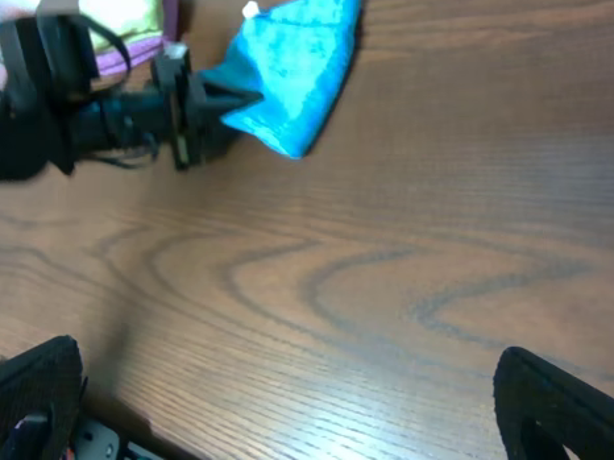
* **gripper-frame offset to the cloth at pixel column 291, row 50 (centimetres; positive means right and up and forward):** (+0, +5, +39)
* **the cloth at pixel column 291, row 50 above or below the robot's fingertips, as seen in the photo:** above
